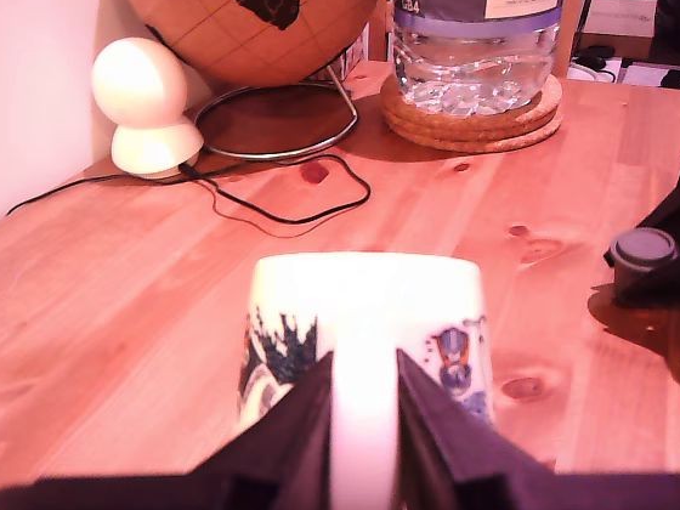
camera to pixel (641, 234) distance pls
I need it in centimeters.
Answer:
33.3 cm
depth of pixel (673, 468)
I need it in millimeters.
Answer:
262 mm
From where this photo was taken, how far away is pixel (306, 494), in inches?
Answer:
3.7 in
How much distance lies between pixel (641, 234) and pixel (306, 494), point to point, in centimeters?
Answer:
31.0 cm
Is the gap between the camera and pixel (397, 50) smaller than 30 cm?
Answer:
No
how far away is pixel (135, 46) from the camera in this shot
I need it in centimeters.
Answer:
47.4 cm
